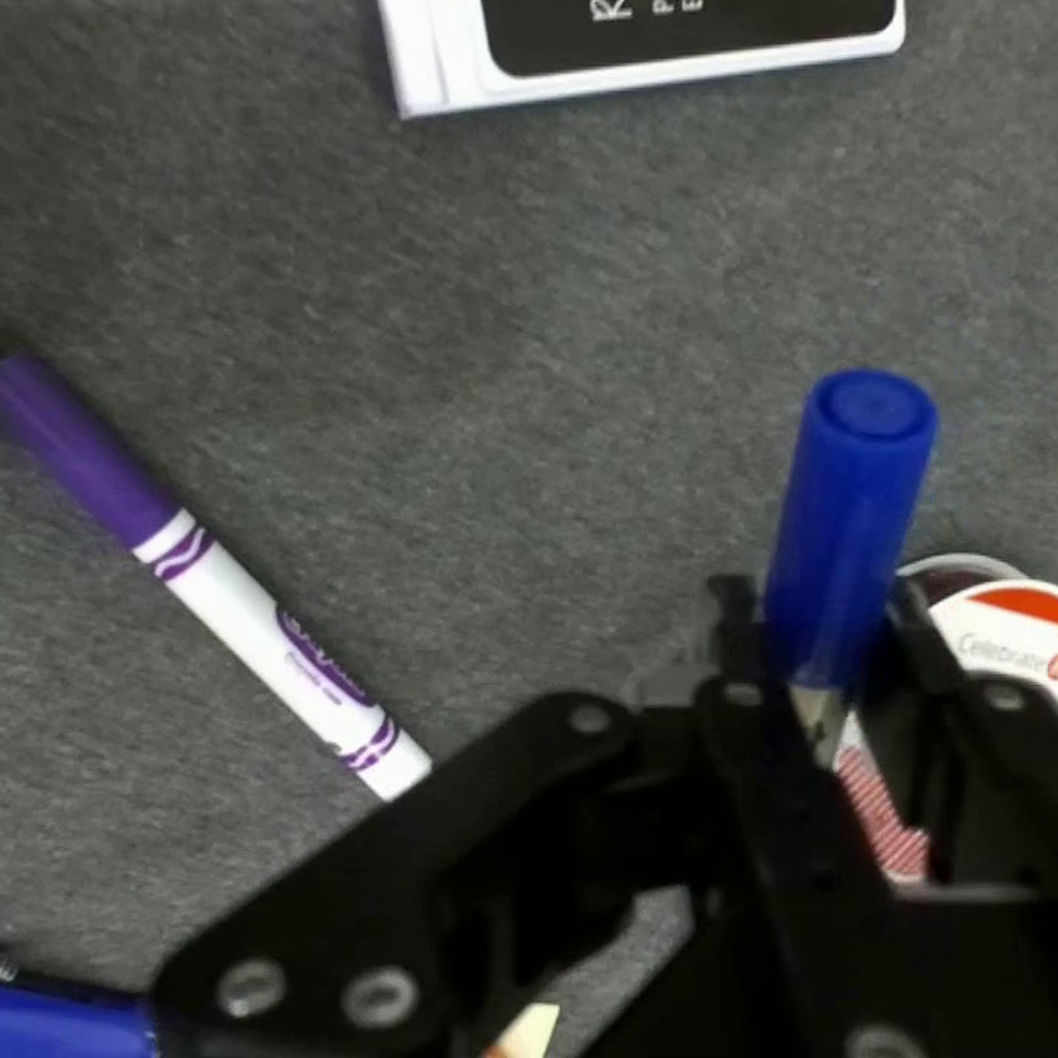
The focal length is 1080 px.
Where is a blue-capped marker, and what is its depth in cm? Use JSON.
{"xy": [869, 416], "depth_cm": 13.5}
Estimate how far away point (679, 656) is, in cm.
30.6
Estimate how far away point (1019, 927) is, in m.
0.093
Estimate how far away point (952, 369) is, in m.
0.313
